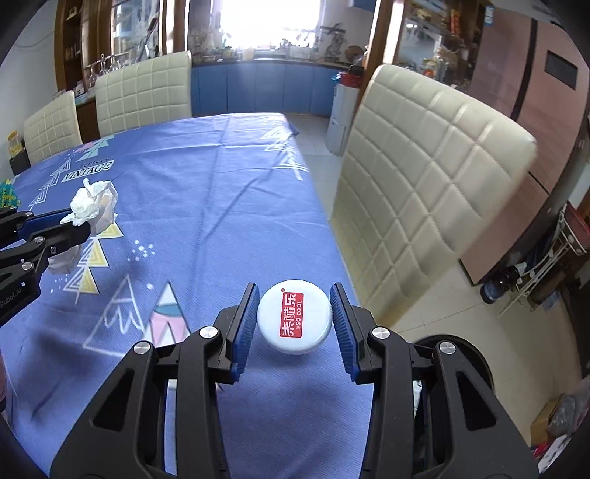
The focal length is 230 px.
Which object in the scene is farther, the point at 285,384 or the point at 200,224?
the point at 200,224

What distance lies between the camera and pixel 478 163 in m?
0.205

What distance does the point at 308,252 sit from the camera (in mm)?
243

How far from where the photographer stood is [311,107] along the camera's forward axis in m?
2.818

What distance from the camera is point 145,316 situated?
17.1 cm

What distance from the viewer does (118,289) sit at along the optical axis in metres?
0.183

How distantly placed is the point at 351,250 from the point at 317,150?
180.3 centimetres

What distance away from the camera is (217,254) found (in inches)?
9.01

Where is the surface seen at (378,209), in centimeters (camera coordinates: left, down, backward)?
(-17.4, -5.5, -44.6)

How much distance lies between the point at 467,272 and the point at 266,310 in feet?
5.439

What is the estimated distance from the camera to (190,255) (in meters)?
0.224

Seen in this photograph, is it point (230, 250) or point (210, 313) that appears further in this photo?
point (230, 250)

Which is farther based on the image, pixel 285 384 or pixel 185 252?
pixel 185 252

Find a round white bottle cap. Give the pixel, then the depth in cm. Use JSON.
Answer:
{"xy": [294, 320], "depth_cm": 11.0}

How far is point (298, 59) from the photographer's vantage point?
2576 mm

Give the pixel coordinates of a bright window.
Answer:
[269, 22]

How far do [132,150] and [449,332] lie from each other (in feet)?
4.928

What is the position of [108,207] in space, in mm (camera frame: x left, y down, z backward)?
(128, -20, -117)

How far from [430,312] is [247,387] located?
1.207 metres

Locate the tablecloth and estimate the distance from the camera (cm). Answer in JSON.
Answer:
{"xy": [207, 177], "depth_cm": 32.1}
